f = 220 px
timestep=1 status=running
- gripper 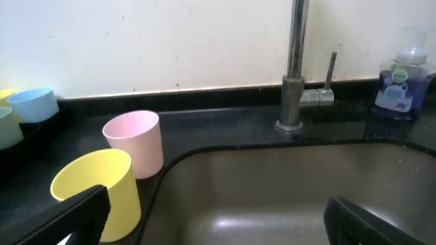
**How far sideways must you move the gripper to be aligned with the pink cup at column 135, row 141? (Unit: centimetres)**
11 cm left.

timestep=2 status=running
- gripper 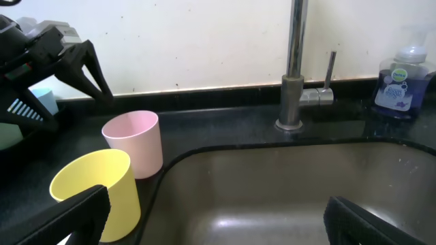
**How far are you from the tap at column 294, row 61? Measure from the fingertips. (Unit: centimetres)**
33 cm.

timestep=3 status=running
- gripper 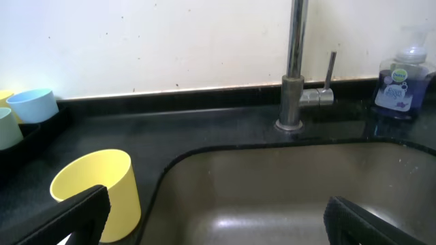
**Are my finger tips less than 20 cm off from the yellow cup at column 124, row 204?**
Yes.

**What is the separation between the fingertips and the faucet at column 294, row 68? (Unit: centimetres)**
33 cm.

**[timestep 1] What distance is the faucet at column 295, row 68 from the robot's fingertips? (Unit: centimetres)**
33 cm.

